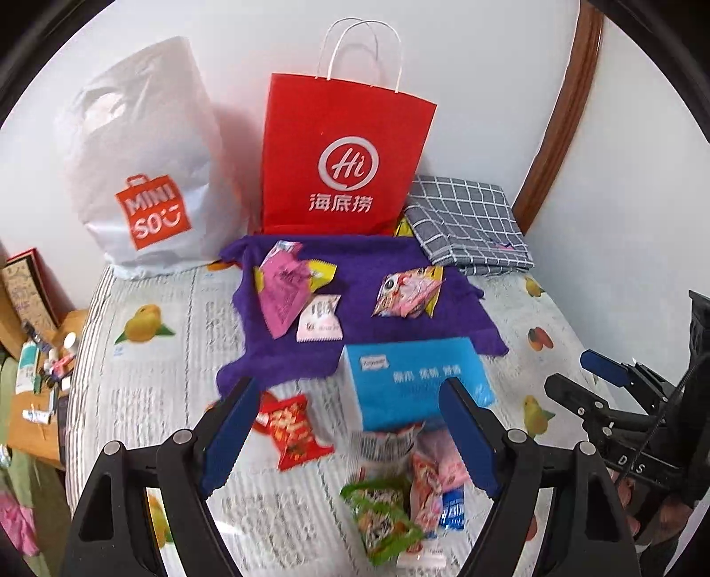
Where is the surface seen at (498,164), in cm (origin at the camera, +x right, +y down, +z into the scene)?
(37.0, -36.2, 54.0)

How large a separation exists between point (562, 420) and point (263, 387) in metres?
0.434

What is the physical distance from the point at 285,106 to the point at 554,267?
75.6 centimetres

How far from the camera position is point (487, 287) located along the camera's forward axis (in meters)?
0.478

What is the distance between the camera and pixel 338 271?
41.2 cm

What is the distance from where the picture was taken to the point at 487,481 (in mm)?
62

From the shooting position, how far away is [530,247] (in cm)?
67.4

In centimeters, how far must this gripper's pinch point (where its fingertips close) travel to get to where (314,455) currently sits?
14.6

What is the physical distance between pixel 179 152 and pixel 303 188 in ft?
0.588

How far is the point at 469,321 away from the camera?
0.374 meters

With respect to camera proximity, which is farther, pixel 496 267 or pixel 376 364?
pixel 496 267

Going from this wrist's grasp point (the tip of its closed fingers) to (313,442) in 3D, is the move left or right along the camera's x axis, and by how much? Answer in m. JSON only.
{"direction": "left", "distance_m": 0.034}

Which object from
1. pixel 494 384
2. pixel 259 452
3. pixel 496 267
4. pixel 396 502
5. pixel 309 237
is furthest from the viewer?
pixel 496 267

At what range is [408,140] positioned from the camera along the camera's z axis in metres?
0.328

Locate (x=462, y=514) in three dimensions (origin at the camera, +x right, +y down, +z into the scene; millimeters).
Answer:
(113, 207, 200)

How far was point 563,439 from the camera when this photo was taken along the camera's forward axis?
0.281 m

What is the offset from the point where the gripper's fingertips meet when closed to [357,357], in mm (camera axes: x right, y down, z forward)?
(7, 12, 125)

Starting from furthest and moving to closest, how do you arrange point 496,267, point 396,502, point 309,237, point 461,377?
point 496,267 > point 309,237 > point 461,377 > point 396,502

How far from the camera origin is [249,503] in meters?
0.189

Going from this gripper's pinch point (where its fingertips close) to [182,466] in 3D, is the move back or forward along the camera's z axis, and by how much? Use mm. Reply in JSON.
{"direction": "back", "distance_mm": 75}

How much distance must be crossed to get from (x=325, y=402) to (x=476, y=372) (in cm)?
16.6

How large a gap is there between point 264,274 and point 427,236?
0.279 metres

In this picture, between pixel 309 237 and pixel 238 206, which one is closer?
pixel 238 206

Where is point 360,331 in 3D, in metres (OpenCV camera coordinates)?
(0.012, 0.029, 0.342)

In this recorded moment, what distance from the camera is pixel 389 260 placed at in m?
0.451

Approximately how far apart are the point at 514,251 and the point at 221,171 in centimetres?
57.8

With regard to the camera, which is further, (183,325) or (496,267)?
(496,267)
